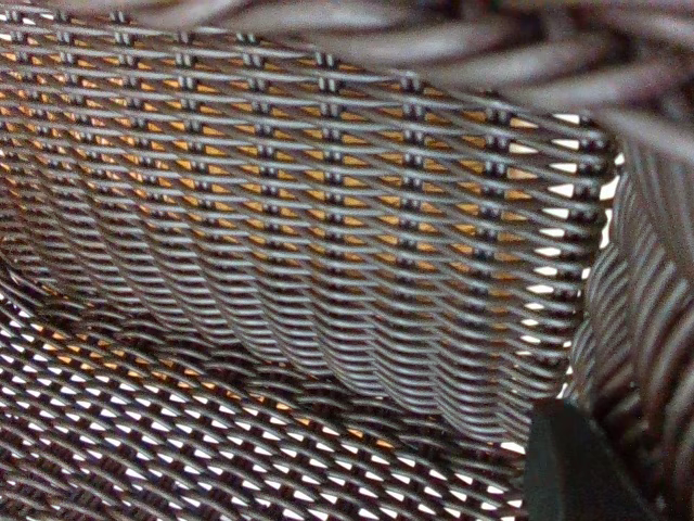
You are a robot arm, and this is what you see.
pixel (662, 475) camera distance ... 4in
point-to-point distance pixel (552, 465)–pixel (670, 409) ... 1in
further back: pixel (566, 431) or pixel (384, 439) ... pixel (384, 439)
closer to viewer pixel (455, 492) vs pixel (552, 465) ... pixel (552, 465)
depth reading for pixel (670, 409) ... 4in
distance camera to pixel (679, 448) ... 4in
